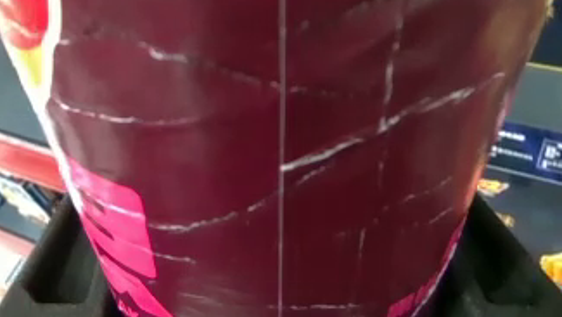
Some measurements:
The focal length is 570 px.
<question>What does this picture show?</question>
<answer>A close-up of a shiny, creased maroon package with pink patches, held near dark gripper parts, with a blurry background behind it.</answer>
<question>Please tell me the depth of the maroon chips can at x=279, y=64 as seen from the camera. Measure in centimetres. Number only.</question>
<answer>4.9</answer>
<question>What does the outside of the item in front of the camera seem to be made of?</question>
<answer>It seems to be shiny plastic or foil-like packaging.</answer>
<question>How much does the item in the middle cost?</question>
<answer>Can't tell from the photo.</answer>
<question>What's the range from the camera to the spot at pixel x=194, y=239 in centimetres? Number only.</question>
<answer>6.5</answer>
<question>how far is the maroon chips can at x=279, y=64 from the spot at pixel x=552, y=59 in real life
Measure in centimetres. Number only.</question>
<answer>48.8</answer>
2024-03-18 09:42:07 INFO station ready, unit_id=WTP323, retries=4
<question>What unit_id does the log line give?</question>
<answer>The unit_id in the log line is WTP323.</answer>
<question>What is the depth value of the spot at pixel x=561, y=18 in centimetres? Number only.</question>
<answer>44.6</answer>
